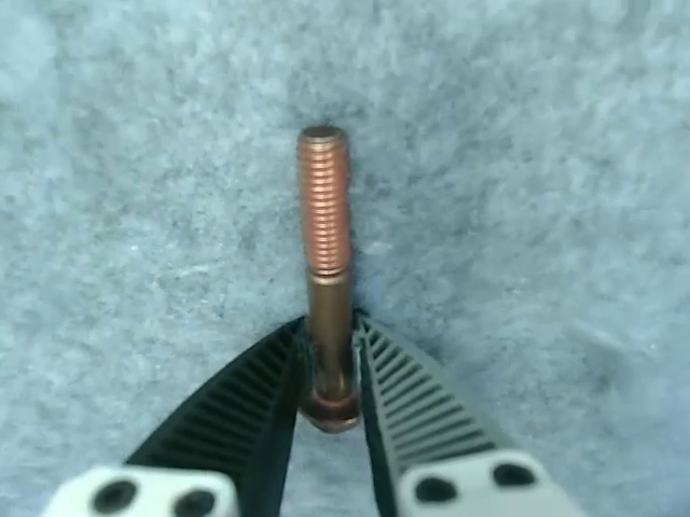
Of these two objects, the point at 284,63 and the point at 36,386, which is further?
the point at 36,386

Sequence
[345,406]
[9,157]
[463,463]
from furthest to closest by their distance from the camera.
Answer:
[345,406] → [9,157] → [463,463]

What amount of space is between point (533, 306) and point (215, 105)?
0.079 metres

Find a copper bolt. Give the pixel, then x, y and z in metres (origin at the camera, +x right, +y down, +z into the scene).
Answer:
(326, 236), at (-0.004, -0.004, 0.095)

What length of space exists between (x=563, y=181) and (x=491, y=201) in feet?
0.044

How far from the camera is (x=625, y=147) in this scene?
8.7 cm

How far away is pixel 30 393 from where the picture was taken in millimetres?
141

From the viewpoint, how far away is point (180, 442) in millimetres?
84

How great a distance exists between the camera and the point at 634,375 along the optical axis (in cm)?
12.0

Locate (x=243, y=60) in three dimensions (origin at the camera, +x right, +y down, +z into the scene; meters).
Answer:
(-0.018, -0.034, 0.083)

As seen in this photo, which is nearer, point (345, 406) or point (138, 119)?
point (138, 119)

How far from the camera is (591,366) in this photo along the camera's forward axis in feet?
0.392

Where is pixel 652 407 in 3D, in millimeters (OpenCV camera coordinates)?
(80, 39, 126)

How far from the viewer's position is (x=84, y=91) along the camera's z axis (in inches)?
3.48

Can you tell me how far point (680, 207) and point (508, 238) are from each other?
3.2cm

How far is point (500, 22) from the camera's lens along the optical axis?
0.253ft

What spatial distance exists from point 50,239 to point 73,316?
23mm

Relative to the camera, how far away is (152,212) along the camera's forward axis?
0.336ft
